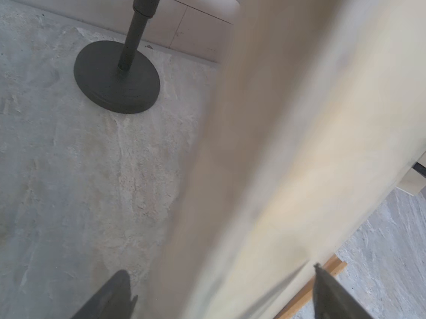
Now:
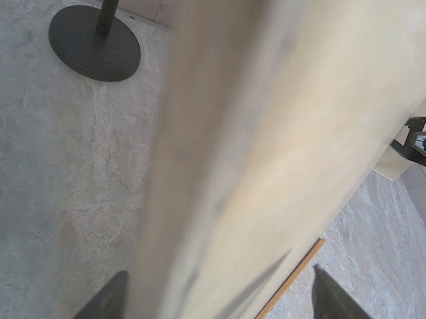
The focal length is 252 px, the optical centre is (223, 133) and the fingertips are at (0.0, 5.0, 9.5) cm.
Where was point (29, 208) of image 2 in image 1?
[63, 249]
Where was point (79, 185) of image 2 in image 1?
[108, 221]
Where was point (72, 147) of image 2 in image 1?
[100, 183]
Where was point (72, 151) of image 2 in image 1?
[100, 187]
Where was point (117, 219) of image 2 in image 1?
[145, 254]
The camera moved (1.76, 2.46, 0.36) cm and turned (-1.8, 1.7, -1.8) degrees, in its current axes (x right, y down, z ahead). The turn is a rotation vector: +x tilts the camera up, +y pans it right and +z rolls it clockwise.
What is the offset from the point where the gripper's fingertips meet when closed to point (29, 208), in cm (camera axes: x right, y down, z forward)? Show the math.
Match in image 1: (63, 249)
Lens distortion: small, but non-square pixels can throw off triangulation
Depth by eye ≈ 22.5 cm
Right of the camera ≈ -17.3 cm
Down from the camera ≈ 6.2 cm
Offset = (right, down, depth) − fingertips = (-17.3, 6.2, 22.5) − (0.0, 5.0, 9.5) = (-17.3, 1.2, 13.0) cm
Between the fingers? no
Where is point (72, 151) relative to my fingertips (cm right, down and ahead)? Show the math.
Match in image 1: (100, 187)
Lens distortion: small, but non-square pixels can throw off triangulation
Depth by eye ≈ 26.7 cm
Right of the camera ≈ -16.0 cm
Down from the camera ≈ 1.7 cm
Offset = (right, down, depth) − fingertips = (-16.0, 1.7, 26.7) − (0.0, 5.0, 9.5) = (-16.0, -3.3, 17.2) cm
Between the fingers? no
